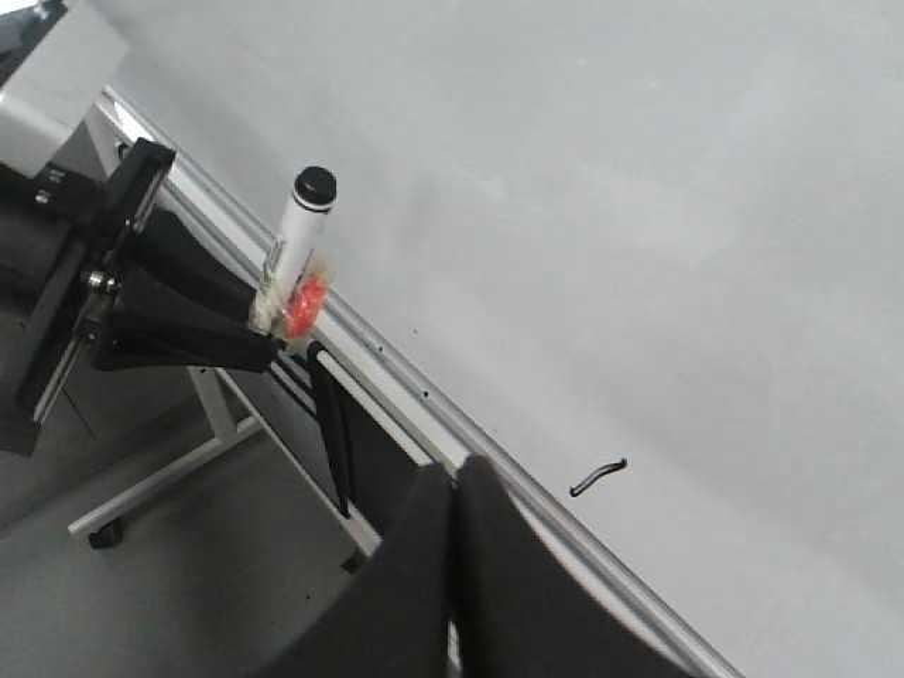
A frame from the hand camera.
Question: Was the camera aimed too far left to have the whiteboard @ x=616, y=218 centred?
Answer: Yes

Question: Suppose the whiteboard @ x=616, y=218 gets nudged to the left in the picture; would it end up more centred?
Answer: Yes

